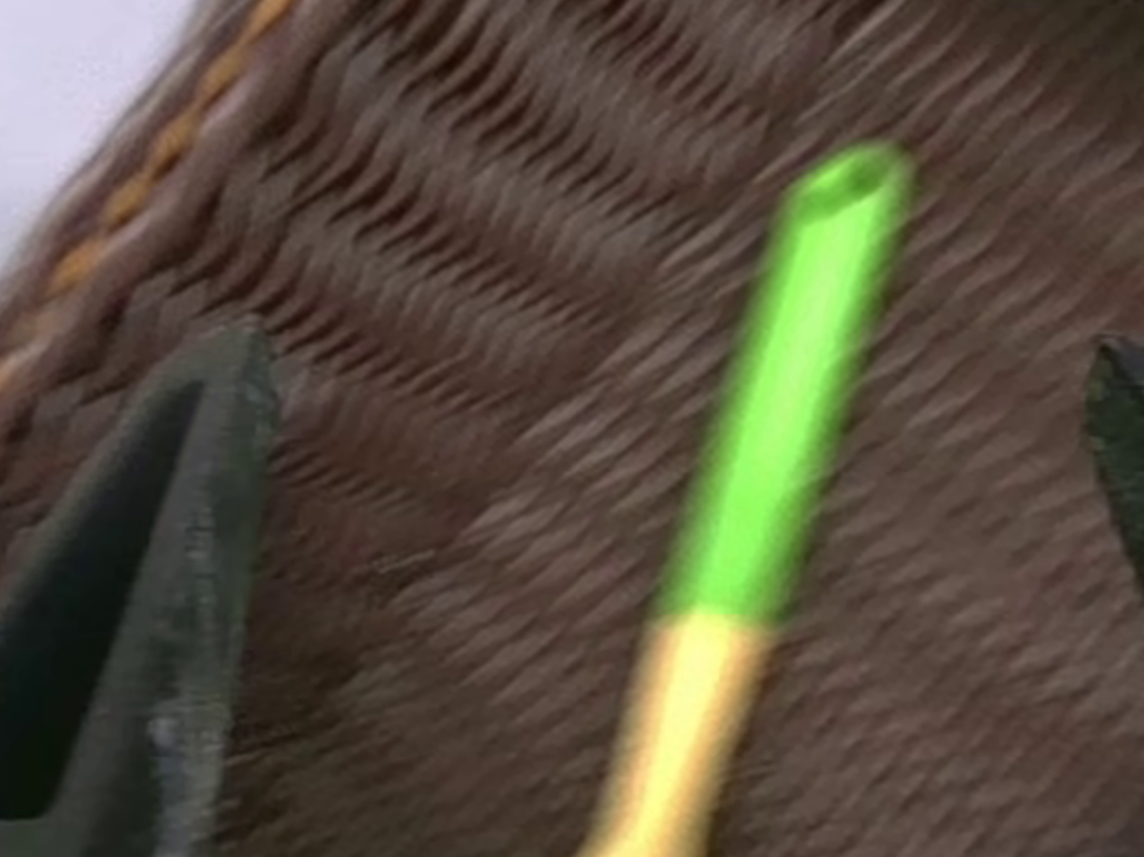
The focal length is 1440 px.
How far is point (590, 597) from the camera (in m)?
0.254
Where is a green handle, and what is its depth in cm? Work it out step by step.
Pixel: (780, 421)
Edge pixels: (720, 614), (864, 146)
Apparent size = √((864 − 720)² + (614 − 146)²) = 490 px
Physical size ≈ 8.4 cm
Distance from the camera = focal length × physical size ÷ apparent size = 1440 × 8.4 ÷ 490 = 24.7 cm
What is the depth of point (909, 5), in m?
0.246
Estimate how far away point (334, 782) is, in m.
0.268
